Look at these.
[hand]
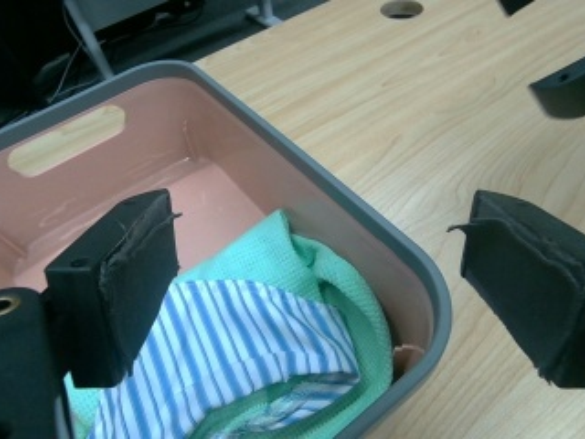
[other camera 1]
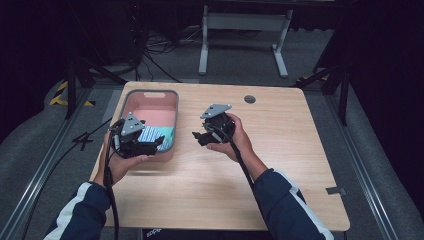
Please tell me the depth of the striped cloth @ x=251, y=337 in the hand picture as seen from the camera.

8.2 in

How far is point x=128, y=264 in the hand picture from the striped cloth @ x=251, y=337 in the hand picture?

5.5 in

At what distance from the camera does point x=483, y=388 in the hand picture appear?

8.2 in

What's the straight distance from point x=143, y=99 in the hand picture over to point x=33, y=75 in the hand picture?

73.7 in

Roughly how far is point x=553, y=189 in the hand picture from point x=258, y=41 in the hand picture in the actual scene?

13.6 in

